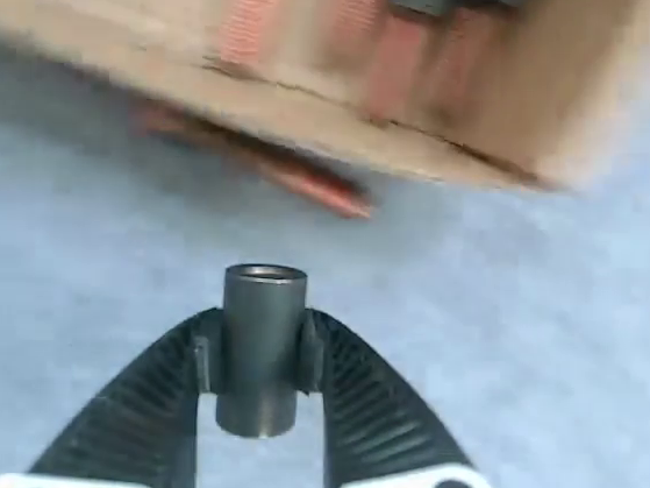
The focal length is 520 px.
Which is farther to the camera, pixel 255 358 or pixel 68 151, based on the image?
pixel 68 151

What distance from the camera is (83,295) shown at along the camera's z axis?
17.9 centimetres

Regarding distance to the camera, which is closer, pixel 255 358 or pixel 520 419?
pixel 255 358

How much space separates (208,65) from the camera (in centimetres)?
15.5

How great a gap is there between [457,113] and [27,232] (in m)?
0.14

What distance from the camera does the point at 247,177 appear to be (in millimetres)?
165

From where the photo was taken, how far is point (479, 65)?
0.493 ft

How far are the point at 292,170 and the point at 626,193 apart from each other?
0.330 feet

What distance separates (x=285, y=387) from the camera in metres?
0.12

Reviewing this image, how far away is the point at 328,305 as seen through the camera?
0.571 feet

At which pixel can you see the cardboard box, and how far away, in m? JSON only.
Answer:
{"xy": [175, 40], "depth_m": 0.156}

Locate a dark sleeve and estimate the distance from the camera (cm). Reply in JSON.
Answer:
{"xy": [264, 301], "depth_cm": 11.2}

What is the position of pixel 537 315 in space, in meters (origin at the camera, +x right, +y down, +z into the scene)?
(0.069, 0.023, 0.171)

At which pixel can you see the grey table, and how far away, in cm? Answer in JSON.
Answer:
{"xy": [523, 336], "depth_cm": 17.3}

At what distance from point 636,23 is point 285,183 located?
96 millimetres

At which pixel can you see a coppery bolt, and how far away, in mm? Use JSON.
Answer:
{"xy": [304, 184], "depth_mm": 157}

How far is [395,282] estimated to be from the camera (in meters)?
0.17

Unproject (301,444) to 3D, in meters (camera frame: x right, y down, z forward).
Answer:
(-0.008, 0.071, 0.190)

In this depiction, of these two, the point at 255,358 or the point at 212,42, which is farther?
the point at 212,42

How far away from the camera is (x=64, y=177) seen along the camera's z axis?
0.554ft
